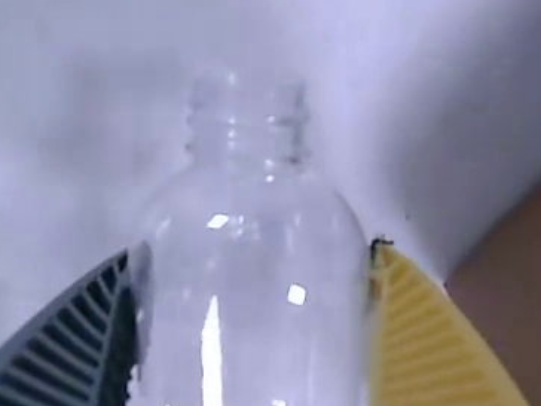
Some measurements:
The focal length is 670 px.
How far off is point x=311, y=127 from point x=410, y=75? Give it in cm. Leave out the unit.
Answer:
2.1
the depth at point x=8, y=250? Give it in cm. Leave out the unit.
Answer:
13.3
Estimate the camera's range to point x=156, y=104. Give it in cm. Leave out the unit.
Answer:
12.6
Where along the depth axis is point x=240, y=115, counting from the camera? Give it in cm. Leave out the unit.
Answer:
12.4
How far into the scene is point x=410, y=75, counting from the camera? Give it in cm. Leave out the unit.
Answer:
12.9
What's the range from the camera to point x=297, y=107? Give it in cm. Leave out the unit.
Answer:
12.8
